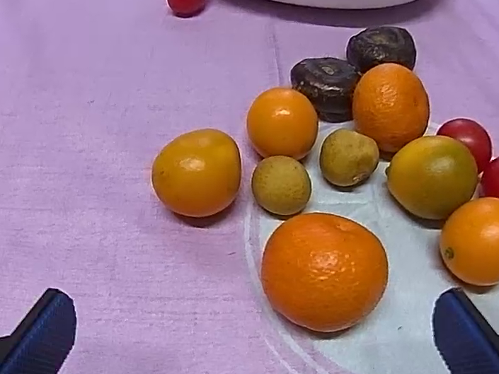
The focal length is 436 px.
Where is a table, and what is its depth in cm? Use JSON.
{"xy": [48, 76], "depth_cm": 25.8}
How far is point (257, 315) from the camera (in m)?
0.163
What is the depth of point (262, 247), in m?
0.184
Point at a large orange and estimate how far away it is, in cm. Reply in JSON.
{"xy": [323, 271], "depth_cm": 13.8}
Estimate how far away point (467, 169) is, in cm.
17.5
